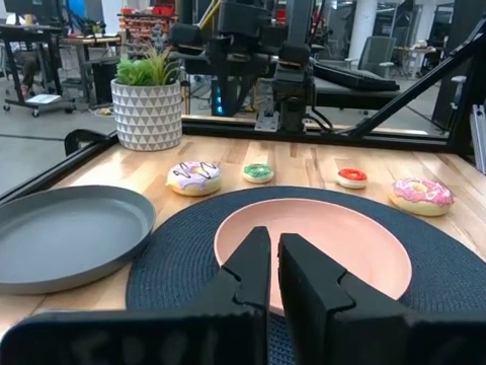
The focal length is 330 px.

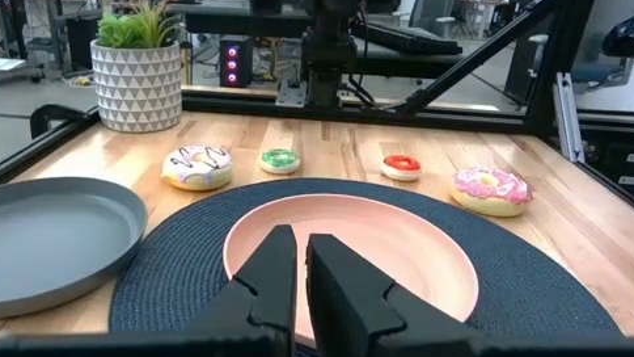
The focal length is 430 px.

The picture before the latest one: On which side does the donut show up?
right
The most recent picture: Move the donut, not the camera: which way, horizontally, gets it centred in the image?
left
